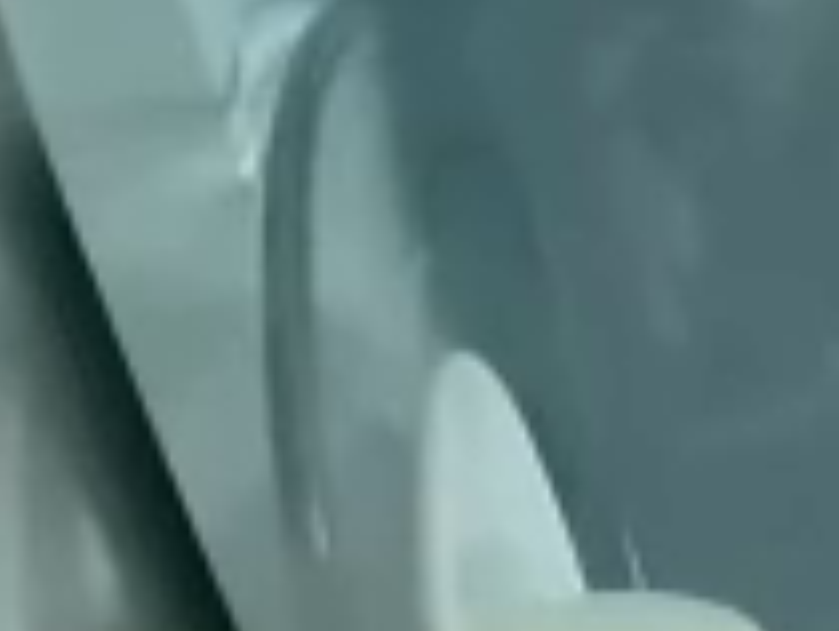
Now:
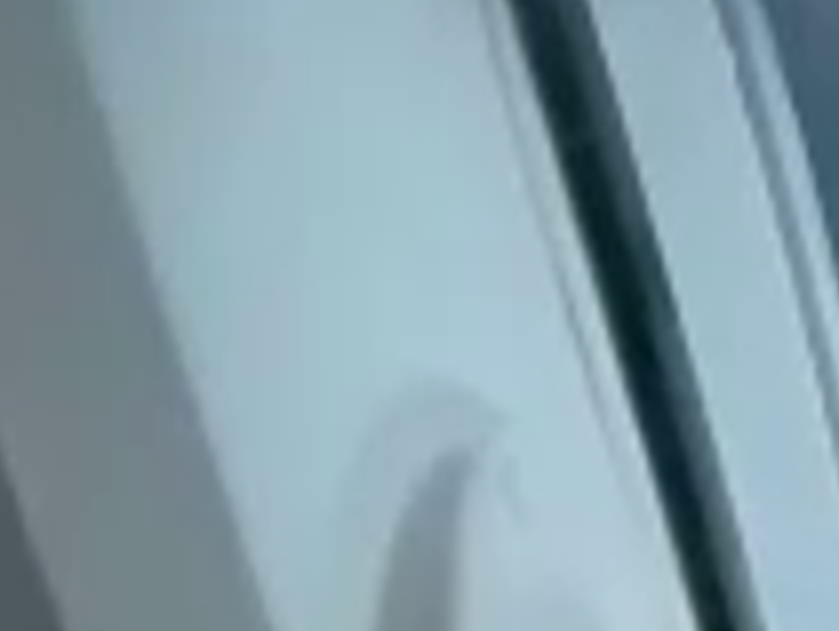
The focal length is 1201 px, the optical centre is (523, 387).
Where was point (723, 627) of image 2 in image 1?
out of view
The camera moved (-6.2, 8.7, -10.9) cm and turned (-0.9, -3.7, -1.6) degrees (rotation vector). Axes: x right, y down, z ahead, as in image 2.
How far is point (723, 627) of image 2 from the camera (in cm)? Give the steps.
Same point in image 1: out of view, so can't triangulate
Depth: about 34.8 cm
